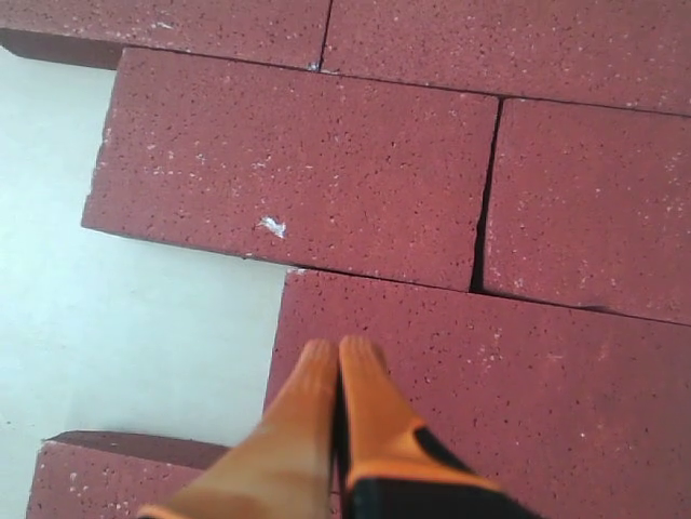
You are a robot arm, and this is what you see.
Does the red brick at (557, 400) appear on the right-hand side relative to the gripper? yes
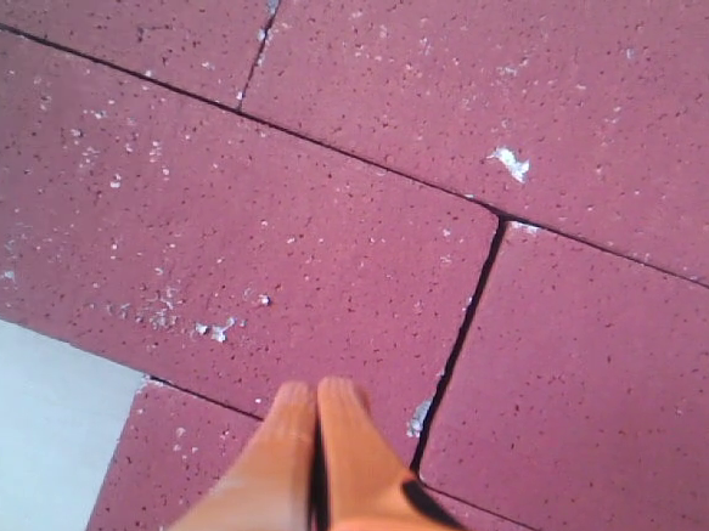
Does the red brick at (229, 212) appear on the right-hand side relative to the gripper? no
